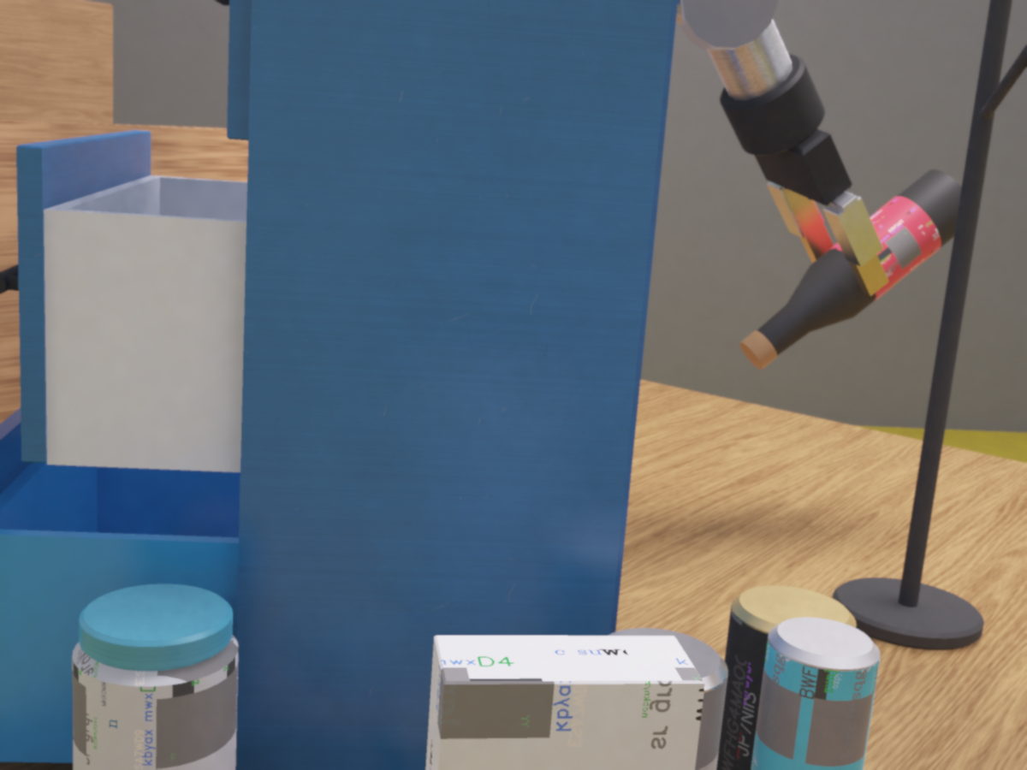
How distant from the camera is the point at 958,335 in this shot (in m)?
0.908

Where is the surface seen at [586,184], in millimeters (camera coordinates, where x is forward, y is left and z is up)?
(608, -36, 100)

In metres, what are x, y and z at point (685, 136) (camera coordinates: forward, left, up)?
(4.002, -0.565, 0.815)

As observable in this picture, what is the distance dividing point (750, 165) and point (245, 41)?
3626 mm

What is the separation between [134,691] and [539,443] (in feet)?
0.756

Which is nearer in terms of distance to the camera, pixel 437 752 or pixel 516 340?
pixel 437 752

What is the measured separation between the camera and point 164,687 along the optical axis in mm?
556

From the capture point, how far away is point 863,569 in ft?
3.510

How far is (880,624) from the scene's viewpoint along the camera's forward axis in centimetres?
91.9

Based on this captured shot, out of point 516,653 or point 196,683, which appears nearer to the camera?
point 516,653

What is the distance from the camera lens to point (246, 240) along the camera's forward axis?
1.965 ft

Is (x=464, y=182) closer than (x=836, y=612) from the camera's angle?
Yes

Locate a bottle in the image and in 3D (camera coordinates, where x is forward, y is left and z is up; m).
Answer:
[836, 280], at (1.050, -0.278, 0.090)

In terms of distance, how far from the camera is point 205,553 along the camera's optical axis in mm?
646

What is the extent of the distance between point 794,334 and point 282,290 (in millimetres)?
580

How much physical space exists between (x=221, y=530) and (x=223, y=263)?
13.96 inches

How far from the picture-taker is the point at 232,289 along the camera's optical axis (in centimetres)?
61.6

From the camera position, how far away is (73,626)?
648 mm
